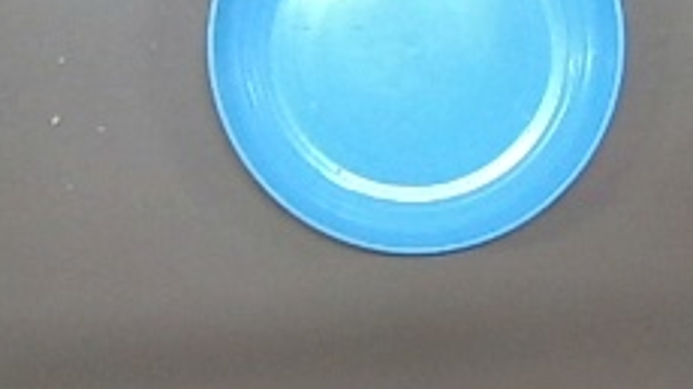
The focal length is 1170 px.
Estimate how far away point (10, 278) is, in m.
0.586
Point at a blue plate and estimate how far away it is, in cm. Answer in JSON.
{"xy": [417, 40], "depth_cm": 57.4}
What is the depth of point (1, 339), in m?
0.589
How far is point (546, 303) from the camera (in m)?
0.596
